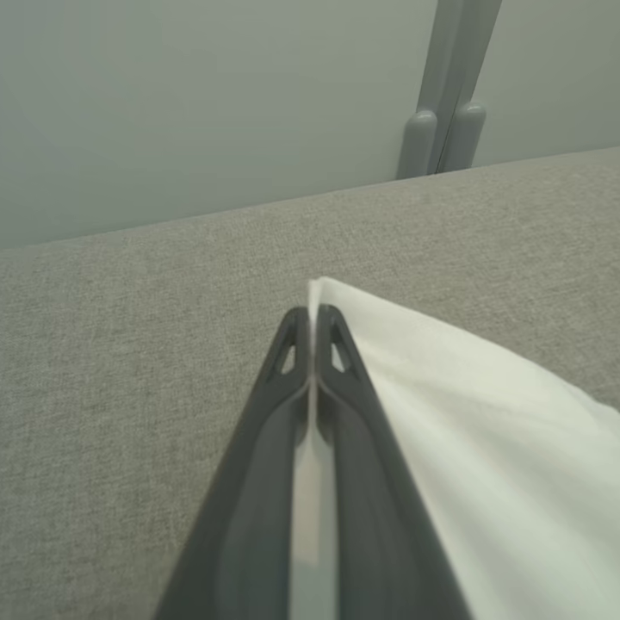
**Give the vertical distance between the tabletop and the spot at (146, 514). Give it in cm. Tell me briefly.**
Relative to the tabletop, the height of the spot at (146, 514) is 0.0 centimeters.

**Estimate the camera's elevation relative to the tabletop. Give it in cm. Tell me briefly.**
The camera is 14.2 centimeters above the tabletop.

